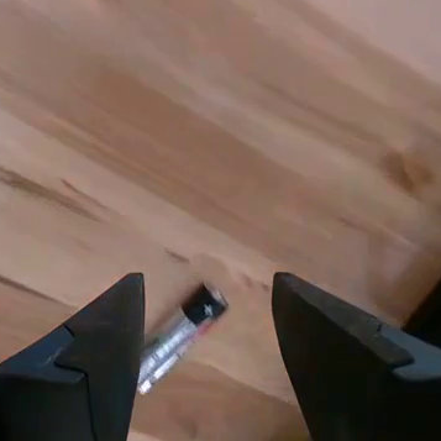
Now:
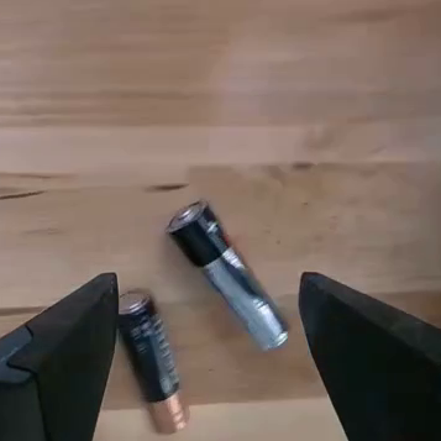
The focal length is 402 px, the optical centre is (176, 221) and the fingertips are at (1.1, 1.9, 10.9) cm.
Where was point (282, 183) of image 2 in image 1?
[247, 291]
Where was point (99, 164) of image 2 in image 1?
[145, 220]
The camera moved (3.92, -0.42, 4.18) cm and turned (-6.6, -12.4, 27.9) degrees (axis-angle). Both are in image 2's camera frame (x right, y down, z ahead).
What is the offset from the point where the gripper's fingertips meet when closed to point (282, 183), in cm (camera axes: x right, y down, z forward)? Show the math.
Match in image 1: (247, 291)
Lens distortion: small
Corrected for the turn = (247, 291) rotated by (6.6, 12.4, -27.9) degrees = (353, 183)
Disparity in x = 353 - 282 = 71 px
Pixels from centre = 353 - 176 = 177 px
Depth = (focal length * move right - pixels from centre * move ahead) / disparity = (402 * 3.92 - 177 * 4.18) / 71 = (1575.84 - 739.86) / 71 = 835.98 / 71 = 11.8 cm
Right of the camera = (x - centre x) * depth / focal length = (282 - 176) * 11.8 / 402 = 3.1 cm
Down from the camera = (y - centre y) * depth / focal length = (183 - 221) * 11.8 / 402 = -1.1 cm
From the fingertips = (right, down, depth) - fingertips = (3.1, -1.1, 11.8) - (1.1, 1.9, 10.9) = (2.0, -3.0, 0.9) cm
Is that point where the fingertips would close? no
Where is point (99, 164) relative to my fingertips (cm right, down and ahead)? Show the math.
Match in image 1: (145, 220)
Lens distortion: small
Corrected for the turn = (145, 220) rotated by (6.6, 12.4, -27.9) degrees = (221, 169)
Disparity in x = 221 - 99 = 122 px
Pixels from centre = 221 - 176 = 45 px
Depth = (focal length * move right - pixels from centre * move ahead) / disparity = (402 * 3.92 - 45 * 4.18) / 122 = (1575.84 - 188.1) / 122 = 1387.74 / 122 = 11.4 cm
Right of the camera = (x - centre x) * depth / focal length = (99 - 176) * 11.4 / 402 = -2.2 cm
Down from the camera = (y - centre y) * depth / focal length = (164 - 221) * 11.4 / 402 = -1.6 cm
From the fingertips = (right, down, depth) - fingertips = (-2.2, -1.6, 11.4) - (1.1, 1.9, 10.9) = (-3.3, -3.5, 0.5) cm
Is that point where the fingertips would close? no
